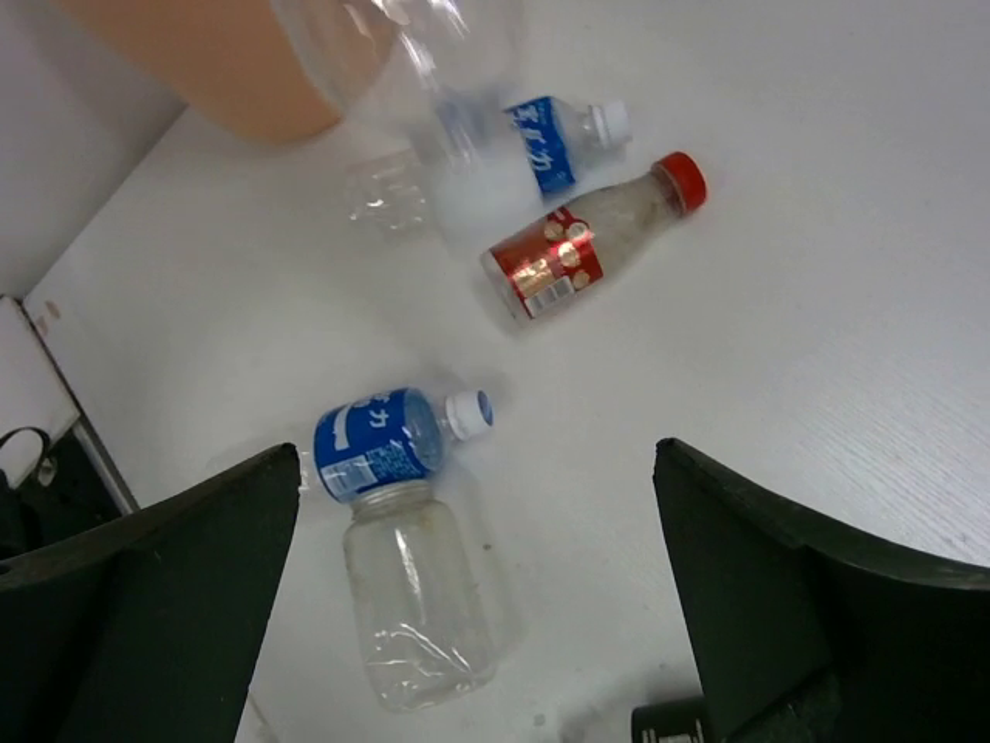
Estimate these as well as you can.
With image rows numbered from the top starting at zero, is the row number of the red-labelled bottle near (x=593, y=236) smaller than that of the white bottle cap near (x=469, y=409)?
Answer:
yes
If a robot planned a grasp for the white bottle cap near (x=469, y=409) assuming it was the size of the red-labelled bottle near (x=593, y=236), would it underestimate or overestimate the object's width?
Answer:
overestimate
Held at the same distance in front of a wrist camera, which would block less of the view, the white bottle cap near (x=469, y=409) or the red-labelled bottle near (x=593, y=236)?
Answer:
the white bottle cap
